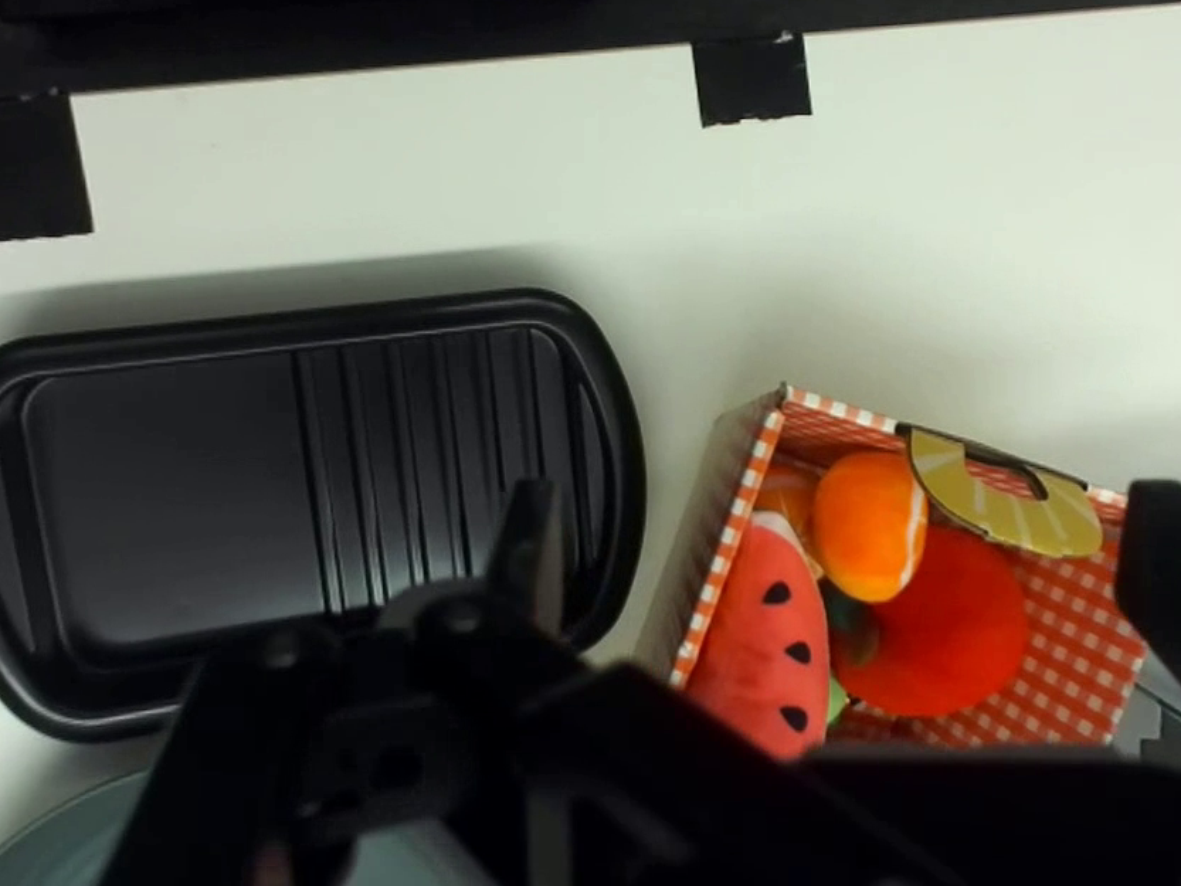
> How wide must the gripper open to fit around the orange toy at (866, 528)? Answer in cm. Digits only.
4.2
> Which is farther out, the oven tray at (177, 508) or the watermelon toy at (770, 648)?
oven tray
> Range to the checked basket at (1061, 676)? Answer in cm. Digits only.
40.8
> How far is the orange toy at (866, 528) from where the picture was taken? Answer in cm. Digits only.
37.9
